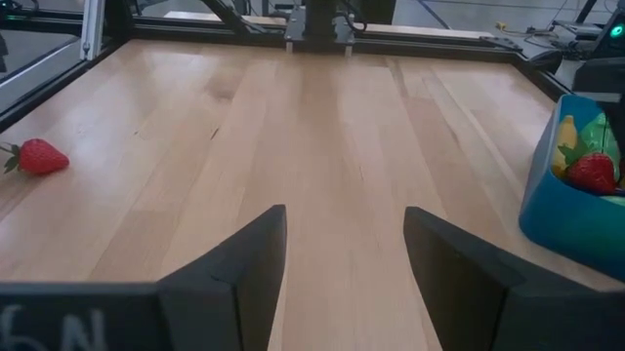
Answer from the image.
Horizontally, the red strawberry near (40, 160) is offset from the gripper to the left.
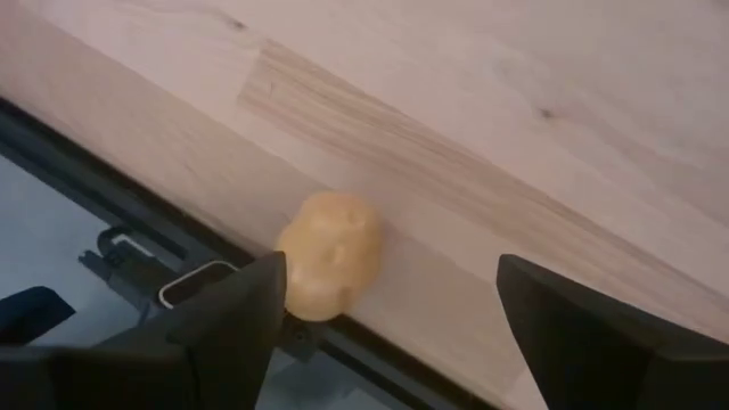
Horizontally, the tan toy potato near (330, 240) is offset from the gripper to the left.
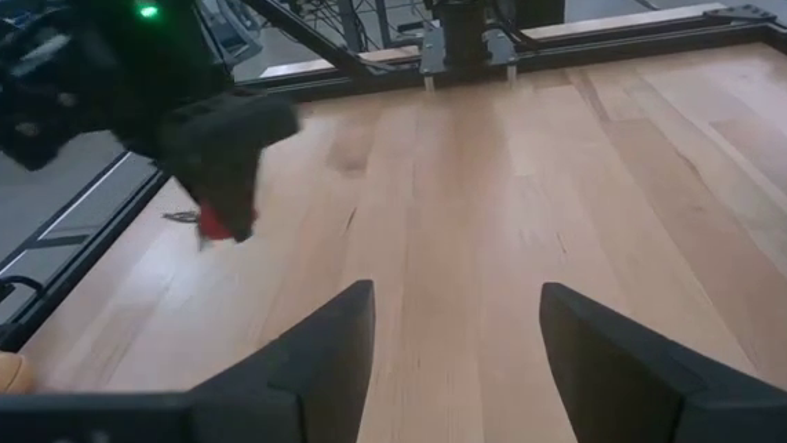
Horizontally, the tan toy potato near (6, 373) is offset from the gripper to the left.
